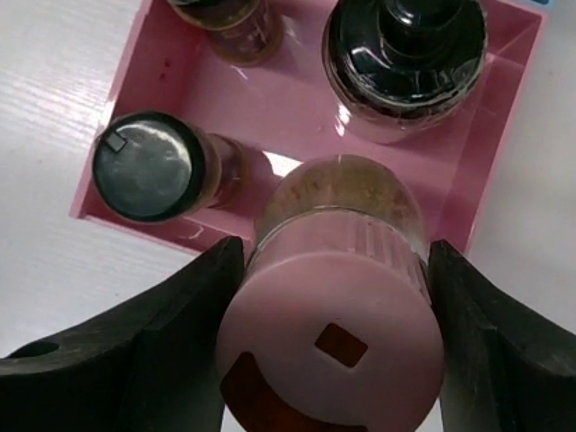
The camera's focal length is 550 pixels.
The spot at pixel (x=74, y=367) closer than 10 cm to the lens?

yes

I'd like the distance from the camera to the spot at pixel (x=344, y=10).

~18.6 cm

Find the depth of the spot at pixel (x=337, y=209).

~12.5 cm

Find the distance between the spot at pixel (x=74, y=367) and the spot at pixel (x=344, y=10).

~15.5 cm

Compare the spot at pixel (x=97, y=413) with the spot at pixel (x=81, y=86): which one is closer to the camera?

the spot at pixel (x=97, y=413)

is the spot at pixel (x=462, y=279) behind the spot at pixel (x=489, y=425) depth-wise

yes

